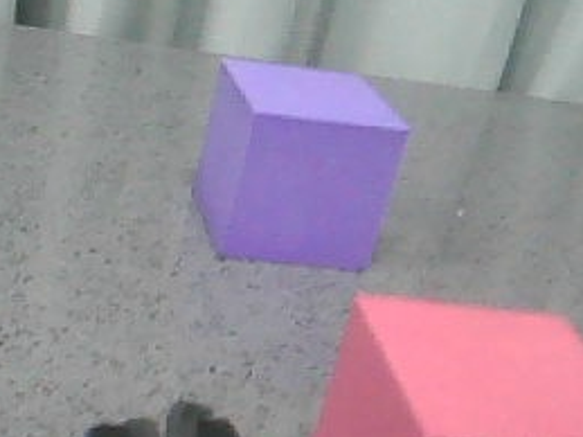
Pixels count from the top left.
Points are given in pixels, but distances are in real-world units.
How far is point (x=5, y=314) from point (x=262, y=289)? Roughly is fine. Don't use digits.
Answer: Ten centimetres.
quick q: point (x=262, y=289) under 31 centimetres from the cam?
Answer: No.
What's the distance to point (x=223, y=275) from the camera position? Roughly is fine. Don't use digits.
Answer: Forty-one centimetres.
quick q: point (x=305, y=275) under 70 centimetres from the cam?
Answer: Yes.
